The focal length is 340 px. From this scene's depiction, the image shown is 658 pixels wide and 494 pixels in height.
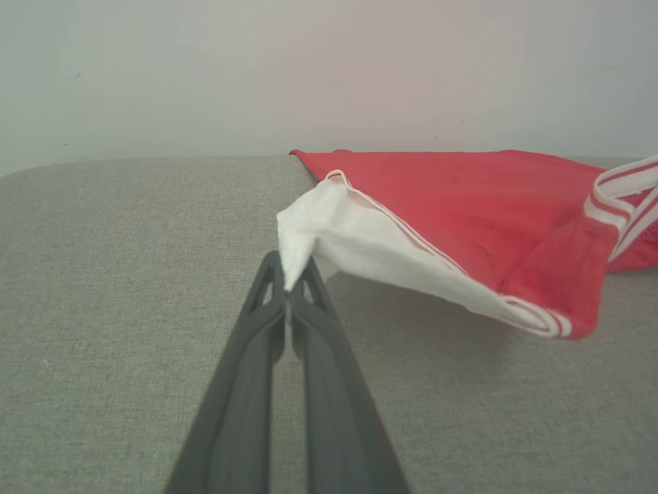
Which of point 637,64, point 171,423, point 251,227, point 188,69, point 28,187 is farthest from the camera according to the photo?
point 637,64

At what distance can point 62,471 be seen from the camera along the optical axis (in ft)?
0.485

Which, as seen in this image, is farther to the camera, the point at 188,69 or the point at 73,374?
the point at 188,69

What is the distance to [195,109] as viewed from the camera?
513 mm

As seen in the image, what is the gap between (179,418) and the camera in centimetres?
17.2

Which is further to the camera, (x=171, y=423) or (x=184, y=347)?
(x=184, y=347)

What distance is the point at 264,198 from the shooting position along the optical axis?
1.052ft

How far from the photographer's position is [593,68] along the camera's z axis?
1.837ft

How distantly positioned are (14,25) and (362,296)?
1.935 ft

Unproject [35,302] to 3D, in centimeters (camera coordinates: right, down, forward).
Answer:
(-20.3, 3.9, 21.1)

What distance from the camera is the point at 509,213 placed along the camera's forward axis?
0.299 metres

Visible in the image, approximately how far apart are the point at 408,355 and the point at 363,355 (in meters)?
0.028

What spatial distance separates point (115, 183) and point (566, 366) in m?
0.414

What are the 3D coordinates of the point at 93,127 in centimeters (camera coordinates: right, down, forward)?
(-38.9, -19.8, 50.8)

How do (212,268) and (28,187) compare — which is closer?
(212,268)

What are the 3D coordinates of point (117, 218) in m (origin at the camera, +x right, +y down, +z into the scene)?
(-0.189, -0.025, 0.282)

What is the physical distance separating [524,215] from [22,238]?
427 millimetres

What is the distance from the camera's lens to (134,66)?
0.457 meters

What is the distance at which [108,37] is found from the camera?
42.6cm

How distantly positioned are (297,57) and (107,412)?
1.611 feet

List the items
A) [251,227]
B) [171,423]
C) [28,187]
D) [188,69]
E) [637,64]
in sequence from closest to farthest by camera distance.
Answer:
1. [171,423]
2. [251,227]
3. [28,187]
4. [188,69]
5. [637,64]

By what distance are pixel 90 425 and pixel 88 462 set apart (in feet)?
0.060

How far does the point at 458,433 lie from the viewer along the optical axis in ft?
0.600
